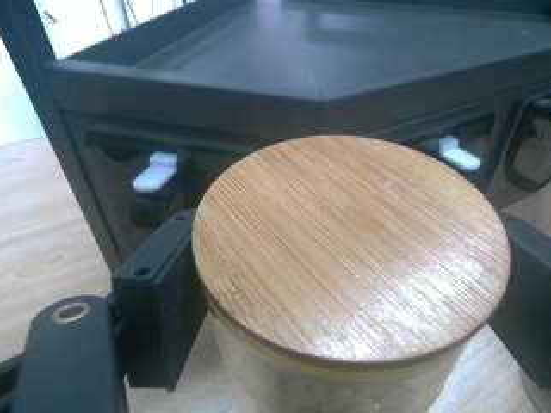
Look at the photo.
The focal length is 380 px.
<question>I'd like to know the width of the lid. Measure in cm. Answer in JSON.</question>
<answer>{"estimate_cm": 5.9}</answer>
